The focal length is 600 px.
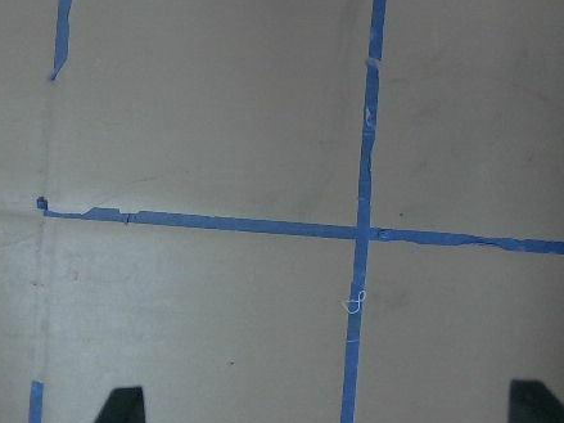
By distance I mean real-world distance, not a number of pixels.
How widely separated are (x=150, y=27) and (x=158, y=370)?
0.270 metres

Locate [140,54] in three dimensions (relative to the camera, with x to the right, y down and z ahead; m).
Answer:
(-0.110, -0.122, 0.460)

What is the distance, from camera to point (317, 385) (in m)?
0.479

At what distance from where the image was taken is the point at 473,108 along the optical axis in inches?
18.08

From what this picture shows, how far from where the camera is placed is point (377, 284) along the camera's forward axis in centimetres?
47.2

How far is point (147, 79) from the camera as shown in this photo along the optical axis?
46.1 centimetres

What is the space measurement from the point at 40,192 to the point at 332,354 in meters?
0.263

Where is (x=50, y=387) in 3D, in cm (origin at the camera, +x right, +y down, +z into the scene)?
(-18.4, 14.0, 48.3)

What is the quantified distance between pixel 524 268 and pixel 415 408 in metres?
0.139

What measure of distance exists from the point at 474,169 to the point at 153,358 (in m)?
0.292

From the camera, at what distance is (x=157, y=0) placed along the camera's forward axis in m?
0.456

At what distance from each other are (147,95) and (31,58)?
9.5 cm

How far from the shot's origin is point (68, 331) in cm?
47.9

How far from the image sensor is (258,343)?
1.565 ft

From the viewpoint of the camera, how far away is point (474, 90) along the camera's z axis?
0.458 metres

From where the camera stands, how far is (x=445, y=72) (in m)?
0.457

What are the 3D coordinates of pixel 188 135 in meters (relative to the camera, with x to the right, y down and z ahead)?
(-0.073, -0.059, 0.465)

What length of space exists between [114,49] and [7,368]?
0.267 meters
